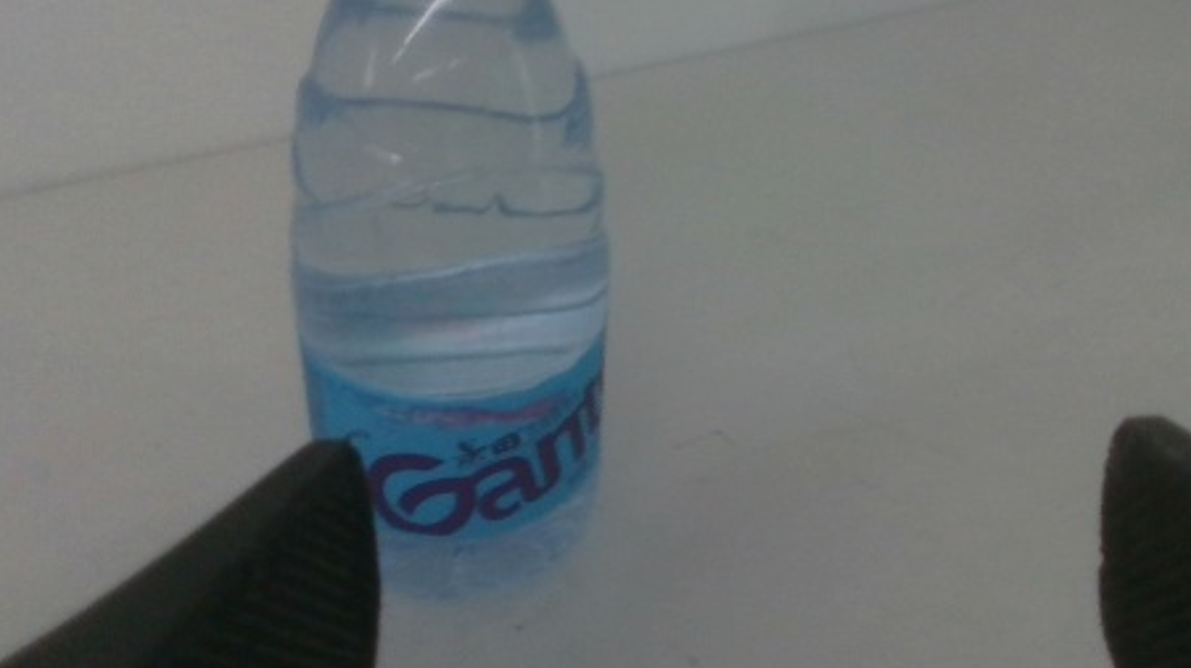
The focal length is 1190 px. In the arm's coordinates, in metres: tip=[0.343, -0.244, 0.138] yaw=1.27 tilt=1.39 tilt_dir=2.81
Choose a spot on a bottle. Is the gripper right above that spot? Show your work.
Bottle: pixel (447, 178)
Going straight down, the gripper lands: below the picture
Gap right in the picture ~ -0.043 m
Gap up in the picture ~ 0.092 m
Picture right, in the arm's axes = (cos(yaw), sin(yaw)) = (cos(1.27), sin(1.27)) = (0.296, 0.955)
Picture up, in the arm's axes = (-sin(yaw), cos(yaw)) = (-0.955, 0.296)
Move = gap right * picture right + gap up * picture up = -0.043 * (0.296, 0.955) + 0.092 * (-0.955, 0.296) = (-0.101, -0.014) m
Target = tip + move = (0.343, -0.244) + (-0.101, -0.014) = (0.242, -0.258) m
Distance to move = sqrt((-0.101)**2 + (-0.014)**2) = 0.102 m
Lined up (within 0.02 m)? 0.102 >= 0.02, so no
